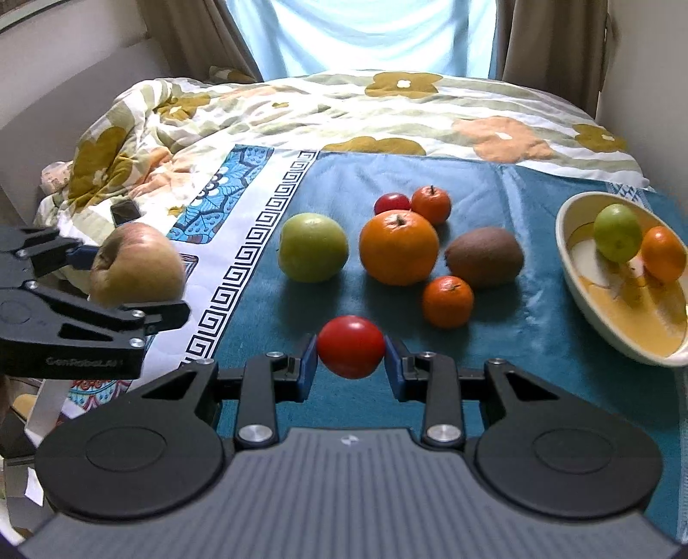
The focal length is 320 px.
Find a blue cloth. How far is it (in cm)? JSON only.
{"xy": [529, 323], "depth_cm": 21.2}
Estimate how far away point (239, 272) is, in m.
0.276
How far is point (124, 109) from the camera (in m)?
0.740
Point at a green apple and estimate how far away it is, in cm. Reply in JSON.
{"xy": [314, 245], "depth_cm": 23.3}
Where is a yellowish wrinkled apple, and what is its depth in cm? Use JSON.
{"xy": [137, 265], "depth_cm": 15.1}
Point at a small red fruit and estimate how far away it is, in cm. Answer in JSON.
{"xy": [392, 201], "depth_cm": 28.7}
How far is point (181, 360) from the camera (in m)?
0.220
